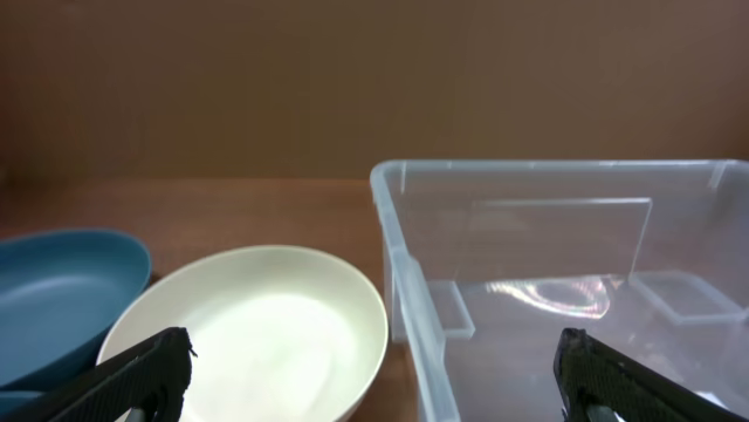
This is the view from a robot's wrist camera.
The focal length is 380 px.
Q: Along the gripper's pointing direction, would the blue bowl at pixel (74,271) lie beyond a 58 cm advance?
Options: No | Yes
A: No
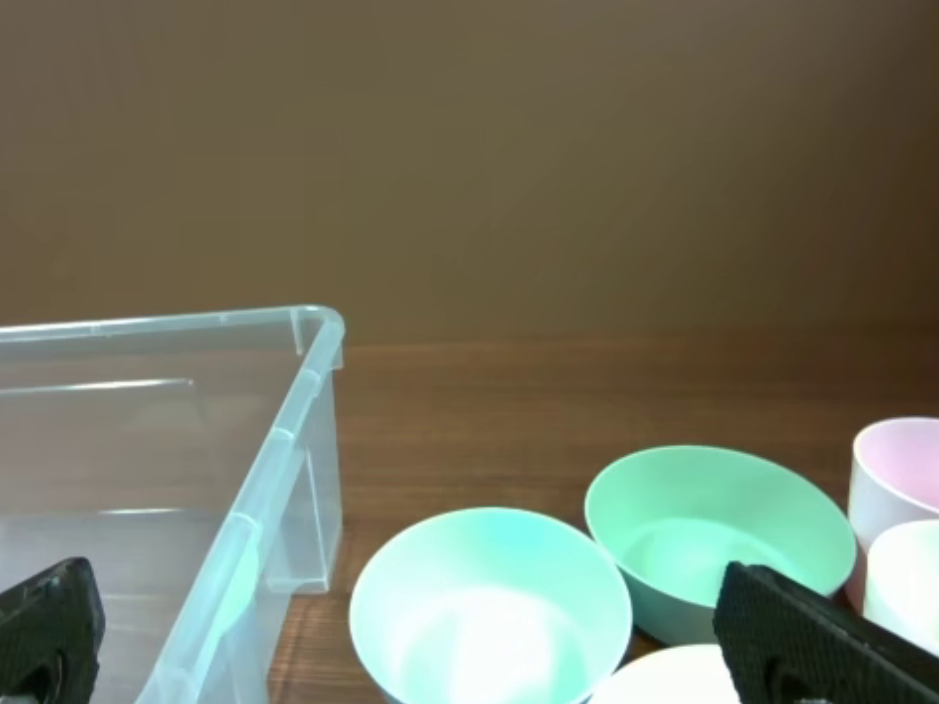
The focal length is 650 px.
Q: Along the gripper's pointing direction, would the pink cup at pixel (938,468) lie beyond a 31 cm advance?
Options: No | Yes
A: No
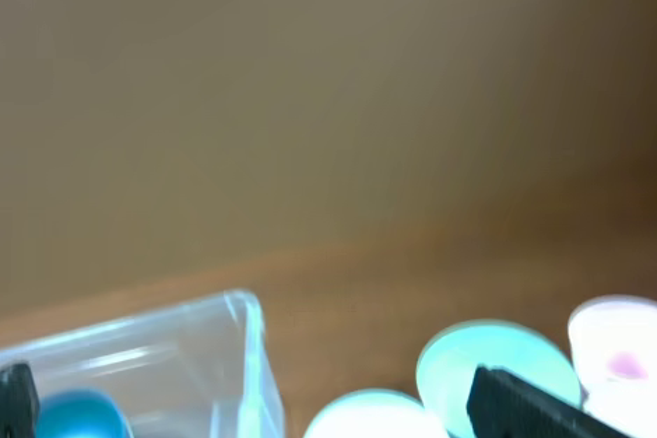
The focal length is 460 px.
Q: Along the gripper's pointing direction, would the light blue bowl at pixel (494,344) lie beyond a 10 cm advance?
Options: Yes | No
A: Yes
